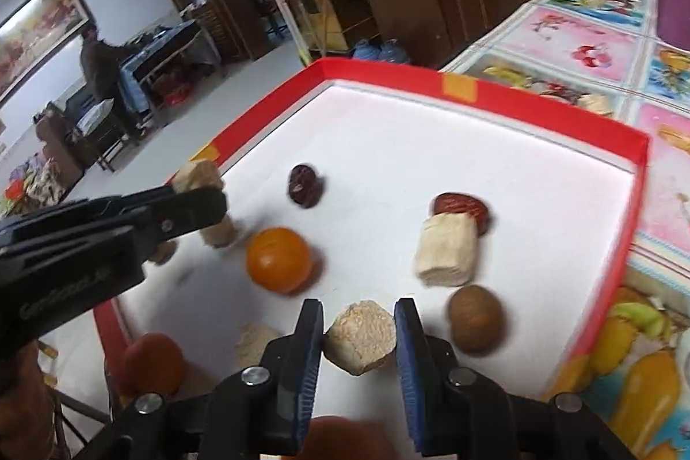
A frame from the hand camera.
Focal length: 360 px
1. Which is it in the photo: is the orange seen at 278,253 to the left or to the right of the wrinkled dark red date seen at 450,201?
left
2. The wrinkled dark red date stays where it is. Does the small pale cut fruit chunk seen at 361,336 need to move up or down in the image to get there?
up
3. Relative to the photo, should the orange seen at 278,253 be pushed down or up so it arrives at the small pale cut fruit chunk?
down
4. Is the orange seen at 278,253 narrow enough to fit between gripper fingers that open to 1 cm?
no
5. Quick one: the small pale cut fruit chunk narrower than 0.91 cm?
no
